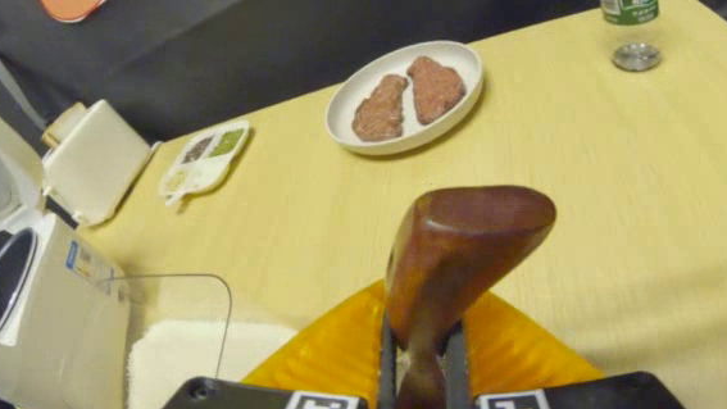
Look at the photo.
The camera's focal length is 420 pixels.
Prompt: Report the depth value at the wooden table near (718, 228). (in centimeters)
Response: ~19.9 cm

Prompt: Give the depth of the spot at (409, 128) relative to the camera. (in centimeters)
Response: ~43.8 cm

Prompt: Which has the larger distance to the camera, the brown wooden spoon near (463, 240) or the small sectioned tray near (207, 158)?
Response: the small sectioned tray

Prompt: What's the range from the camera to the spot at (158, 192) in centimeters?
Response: ~63.7 cm

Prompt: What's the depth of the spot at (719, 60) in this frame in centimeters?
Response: ~26.6 cm

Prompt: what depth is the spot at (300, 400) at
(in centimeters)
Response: ~7.8 cm

